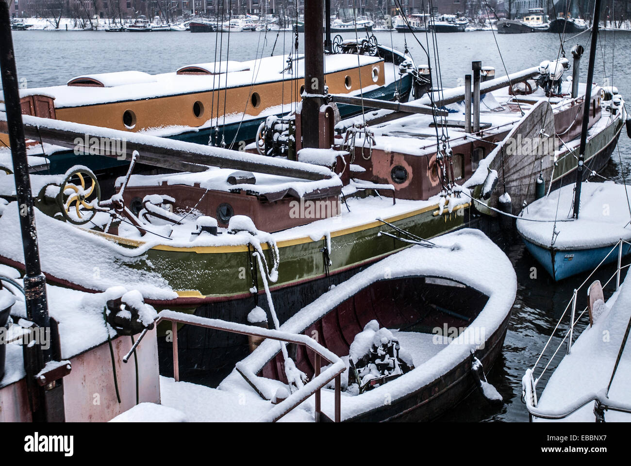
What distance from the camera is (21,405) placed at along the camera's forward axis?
5.05m

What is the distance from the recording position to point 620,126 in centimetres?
2331

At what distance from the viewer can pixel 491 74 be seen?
1842 cm

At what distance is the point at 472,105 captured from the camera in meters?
16.7

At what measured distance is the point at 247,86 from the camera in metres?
18.6

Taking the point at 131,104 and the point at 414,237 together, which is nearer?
the point at 414,237

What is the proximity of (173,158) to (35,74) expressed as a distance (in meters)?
48.4

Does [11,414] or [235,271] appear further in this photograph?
[235,271]

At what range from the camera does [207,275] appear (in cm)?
929

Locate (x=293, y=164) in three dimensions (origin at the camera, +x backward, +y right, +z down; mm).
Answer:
(-9953, -323, -1005)

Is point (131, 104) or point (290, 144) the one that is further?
point (131, 104)

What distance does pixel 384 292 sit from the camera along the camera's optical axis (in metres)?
11.6

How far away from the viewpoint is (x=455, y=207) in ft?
42.6

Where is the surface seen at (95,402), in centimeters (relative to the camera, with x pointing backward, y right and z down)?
(-577, -186, 143)

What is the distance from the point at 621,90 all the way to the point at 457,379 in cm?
3695

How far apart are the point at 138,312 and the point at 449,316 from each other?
7.04 meters

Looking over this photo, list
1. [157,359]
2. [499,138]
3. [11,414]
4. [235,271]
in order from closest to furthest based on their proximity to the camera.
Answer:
[11,414], [157,359], [235,271], [499,138]

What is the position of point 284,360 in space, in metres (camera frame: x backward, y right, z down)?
(-8.92, -0.40, 1.67)

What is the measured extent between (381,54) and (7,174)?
21011 mm

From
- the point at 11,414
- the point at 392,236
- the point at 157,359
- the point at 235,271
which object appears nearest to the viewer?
the point at 11,414

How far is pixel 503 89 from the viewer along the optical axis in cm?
2208

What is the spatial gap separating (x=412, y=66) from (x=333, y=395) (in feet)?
67.8

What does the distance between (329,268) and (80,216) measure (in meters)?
3.89
